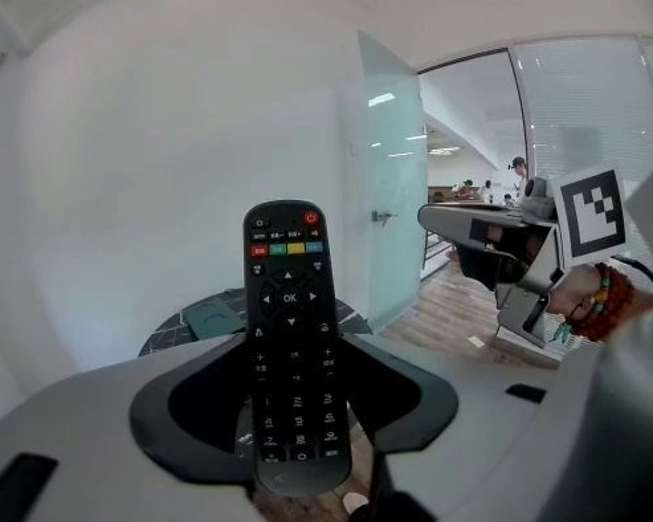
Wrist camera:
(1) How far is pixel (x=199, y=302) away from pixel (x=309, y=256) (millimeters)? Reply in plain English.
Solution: My estimate is 941 millimetres.
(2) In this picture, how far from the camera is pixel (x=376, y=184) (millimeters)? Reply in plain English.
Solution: It's roughly 1226 millimetres from the lens.
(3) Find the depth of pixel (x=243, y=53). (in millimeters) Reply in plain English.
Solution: I'd say 597 millimetres.
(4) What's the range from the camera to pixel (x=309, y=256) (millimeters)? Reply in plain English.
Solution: Roughly 109 millimetres from the viewpoint.
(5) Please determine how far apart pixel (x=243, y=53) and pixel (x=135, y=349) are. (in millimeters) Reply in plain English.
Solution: Approximately 1546 millimetres.
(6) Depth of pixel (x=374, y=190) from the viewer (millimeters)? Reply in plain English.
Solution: That's 1220 millimetres.
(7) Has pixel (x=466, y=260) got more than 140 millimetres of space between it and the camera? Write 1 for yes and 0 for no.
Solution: 1
